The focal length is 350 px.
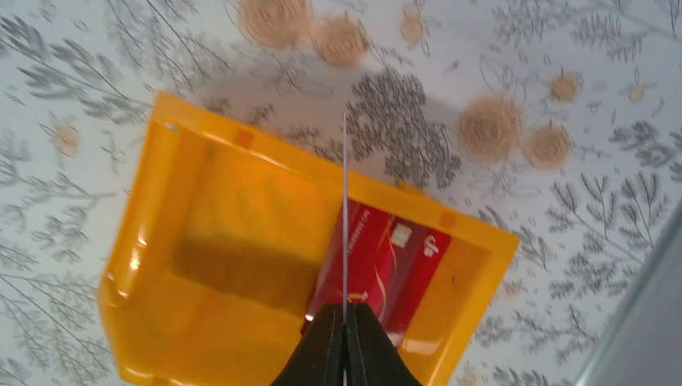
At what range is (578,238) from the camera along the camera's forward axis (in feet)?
0.781

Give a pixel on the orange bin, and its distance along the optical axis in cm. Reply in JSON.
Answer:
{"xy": [149, 265], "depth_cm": 18.9}

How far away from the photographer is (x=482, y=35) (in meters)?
0.209

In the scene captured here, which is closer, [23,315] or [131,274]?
[131,274]

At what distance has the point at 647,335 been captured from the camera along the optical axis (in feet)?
0.849

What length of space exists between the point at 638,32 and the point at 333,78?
7.51 inches

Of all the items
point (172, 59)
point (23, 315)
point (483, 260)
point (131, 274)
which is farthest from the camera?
point (23, 315)

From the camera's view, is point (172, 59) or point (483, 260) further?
point (172, 59)

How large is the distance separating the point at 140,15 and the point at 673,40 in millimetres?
319

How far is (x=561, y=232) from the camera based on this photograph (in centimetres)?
23.6

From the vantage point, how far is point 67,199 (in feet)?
0.689

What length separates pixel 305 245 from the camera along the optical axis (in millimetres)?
224

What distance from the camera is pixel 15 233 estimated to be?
212 millimetres

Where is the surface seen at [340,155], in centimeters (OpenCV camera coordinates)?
(-0.1, -2.3, 21.7)

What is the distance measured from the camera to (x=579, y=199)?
233mm

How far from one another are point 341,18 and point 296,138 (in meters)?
0.073

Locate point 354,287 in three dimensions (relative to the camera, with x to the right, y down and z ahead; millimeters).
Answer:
(7, 51, 190)

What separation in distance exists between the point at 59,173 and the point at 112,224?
4.2cm
